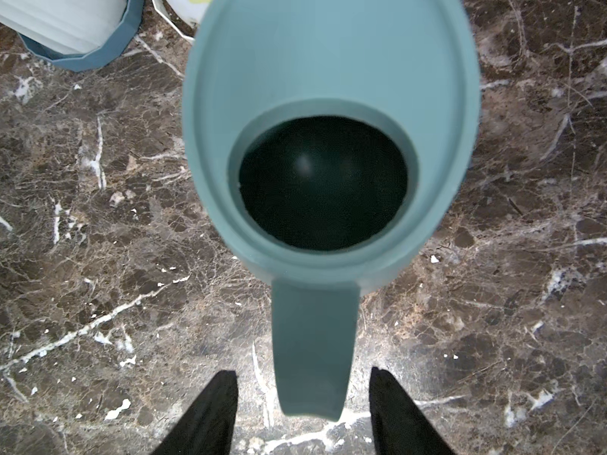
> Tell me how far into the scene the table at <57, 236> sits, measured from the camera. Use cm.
~26.0 centimetres
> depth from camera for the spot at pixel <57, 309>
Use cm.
~25.5 centimetres
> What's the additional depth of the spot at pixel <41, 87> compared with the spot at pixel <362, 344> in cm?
~4.9 centimetres
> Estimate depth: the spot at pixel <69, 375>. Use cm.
~24.9 centimetres
